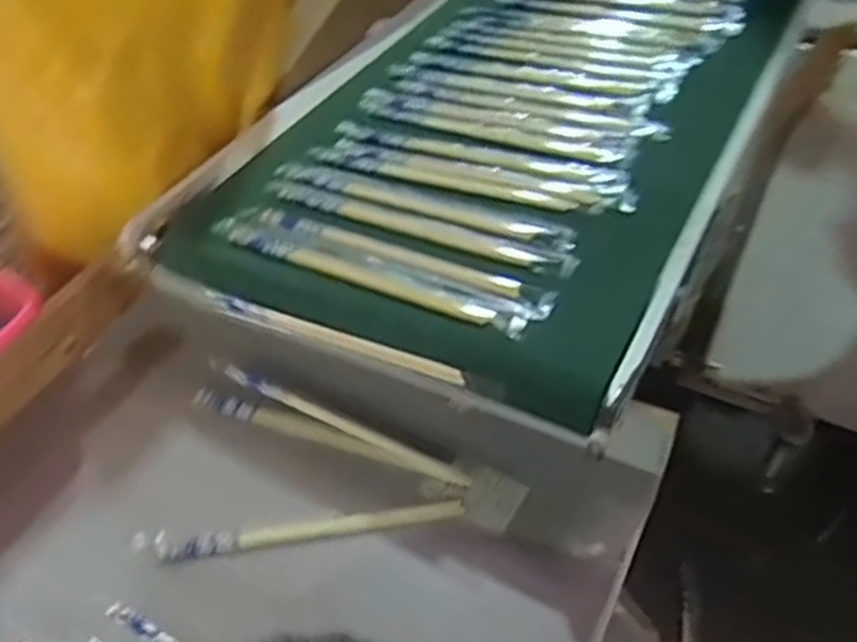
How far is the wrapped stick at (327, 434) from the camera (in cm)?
59.4
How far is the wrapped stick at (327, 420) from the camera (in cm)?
59.2
